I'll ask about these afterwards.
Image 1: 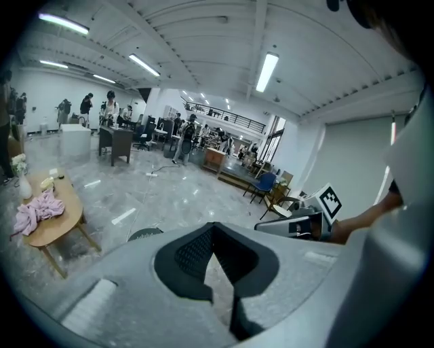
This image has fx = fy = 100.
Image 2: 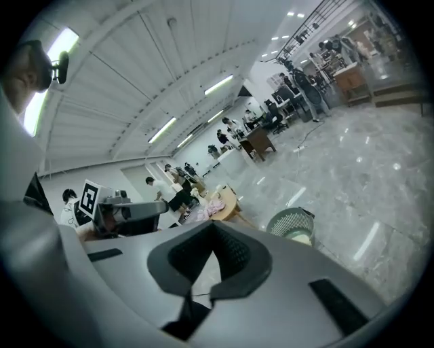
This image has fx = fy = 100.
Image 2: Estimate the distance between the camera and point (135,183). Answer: About 2.90 metres
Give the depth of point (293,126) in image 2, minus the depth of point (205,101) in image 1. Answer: -1.84 metres
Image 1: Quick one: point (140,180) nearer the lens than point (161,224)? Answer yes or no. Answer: No
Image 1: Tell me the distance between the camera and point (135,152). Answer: About 2.82 metres
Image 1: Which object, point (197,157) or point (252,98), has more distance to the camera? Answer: Point (197,157)
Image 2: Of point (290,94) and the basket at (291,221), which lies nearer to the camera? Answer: The basket at (291,221)
